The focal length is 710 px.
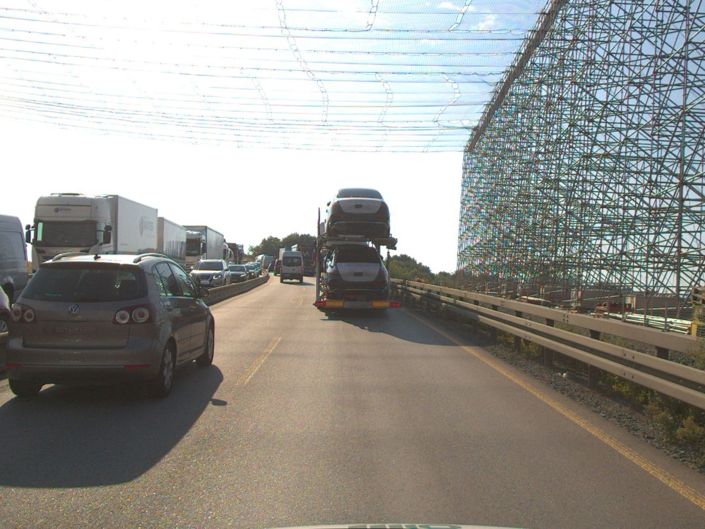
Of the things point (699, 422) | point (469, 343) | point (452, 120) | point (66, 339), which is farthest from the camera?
point (452, 120)

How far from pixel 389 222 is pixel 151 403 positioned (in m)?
13.8

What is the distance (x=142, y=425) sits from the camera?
22.2ft

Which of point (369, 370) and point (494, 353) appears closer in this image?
point (369, 370)

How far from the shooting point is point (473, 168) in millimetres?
75349

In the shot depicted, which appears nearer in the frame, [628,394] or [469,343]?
[628,394]

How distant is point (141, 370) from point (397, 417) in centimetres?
262

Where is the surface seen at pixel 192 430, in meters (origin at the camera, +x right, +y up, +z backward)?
(-1.44, -1.43, -6.48)

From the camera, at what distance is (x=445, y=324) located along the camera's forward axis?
749 inches

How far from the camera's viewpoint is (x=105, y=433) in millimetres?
6426

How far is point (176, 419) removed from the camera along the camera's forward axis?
700cm

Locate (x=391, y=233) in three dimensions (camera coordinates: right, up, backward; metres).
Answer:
(1.19, 0.88, -21.36)

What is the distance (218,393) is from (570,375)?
4980 millimetres

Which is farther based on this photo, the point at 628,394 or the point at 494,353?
the point at 494,353

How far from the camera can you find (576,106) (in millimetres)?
38902

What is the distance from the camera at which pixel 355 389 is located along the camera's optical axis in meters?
8.78

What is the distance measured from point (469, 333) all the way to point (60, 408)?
34.9 ft

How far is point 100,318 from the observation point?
695 cm

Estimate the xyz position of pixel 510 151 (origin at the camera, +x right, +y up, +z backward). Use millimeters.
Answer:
(11602, 7896, -51862)

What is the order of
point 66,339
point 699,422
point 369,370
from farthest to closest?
1. point 369,370
2. point 66,339
3. point 699,422

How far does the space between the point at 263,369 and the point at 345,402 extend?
9.15ft

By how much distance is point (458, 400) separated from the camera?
808 centimetres

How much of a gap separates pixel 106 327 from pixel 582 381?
615 centimetres
